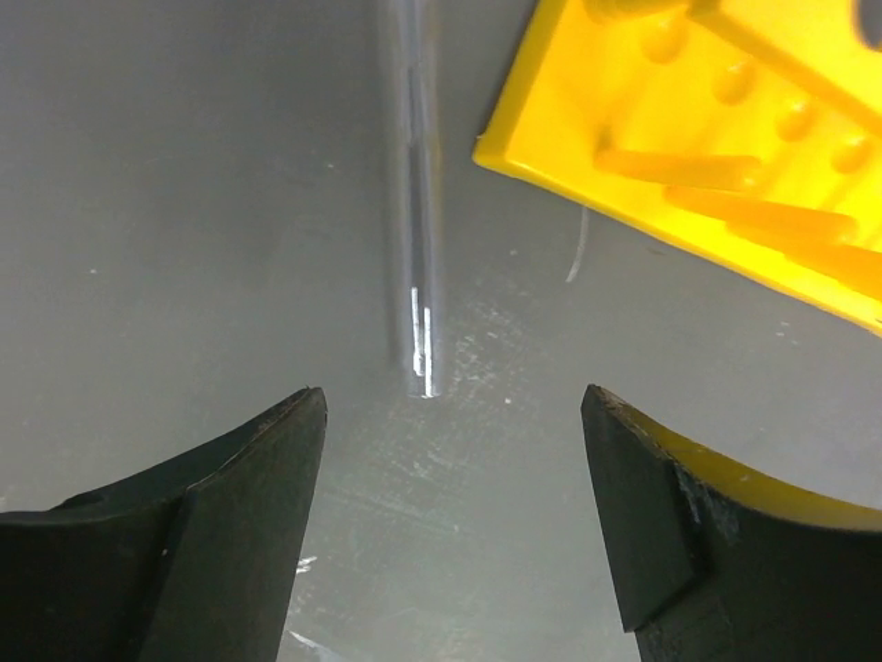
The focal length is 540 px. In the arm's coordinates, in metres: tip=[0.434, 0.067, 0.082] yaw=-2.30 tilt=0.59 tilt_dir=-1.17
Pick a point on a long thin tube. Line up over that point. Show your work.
Long thin tube: pixel (408, 24)
Spot straight below the gripper: (410, 332)
Error right in the image ≈ 0.001 m
Error up in the image ≈ 0.103 m
Image right, in the arm's axes = (cos(yaw), sin(yaw)) = (cos(-2.30), sin(-2.30)) = (-0.666, -0.746)
Image up, in the arm's axes = (-sin(yaw), cos(yaw)) = (0.746, -0.666)
Move = error right · image right + error up · image up = 0.001 · (-0.666, -0.746) + 0.103 · (0.746, -0.666) = (0.076, -0.069) m
Target = tip + move = (0.434, 0.067) + (0.076, -0.069) = (0.510, -0.002) m
Distance to move = √(0.076² + (-0.069)²) = 0.103 m
Lined up before moving (within 0.02 m)? 0.103 ≥ 0.02, so no
